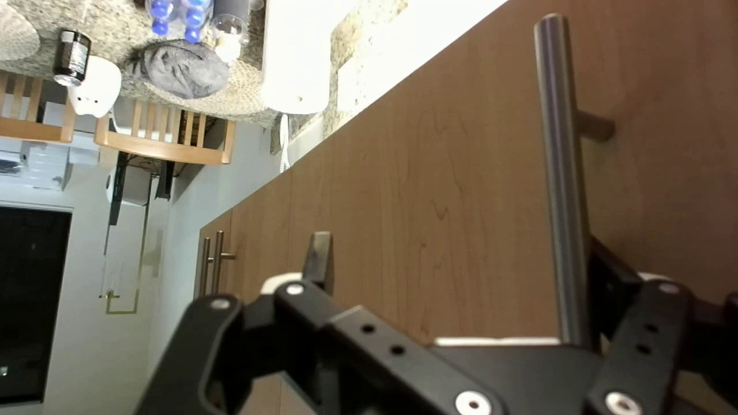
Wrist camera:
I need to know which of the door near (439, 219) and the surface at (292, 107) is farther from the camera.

The more distant is the surface at (292, 107).

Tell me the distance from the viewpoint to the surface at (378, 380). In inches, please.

About 3.1 in.

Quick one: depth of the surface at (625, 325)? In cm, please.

The surface at (625, 325) sits about 9.3 cm away.

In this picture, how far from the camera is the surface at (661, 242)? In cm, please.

Depth: 15.9 cm.

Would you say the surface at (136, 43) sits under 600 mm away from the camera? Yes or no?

no

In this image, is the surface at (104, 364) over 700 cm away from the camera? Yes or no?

no

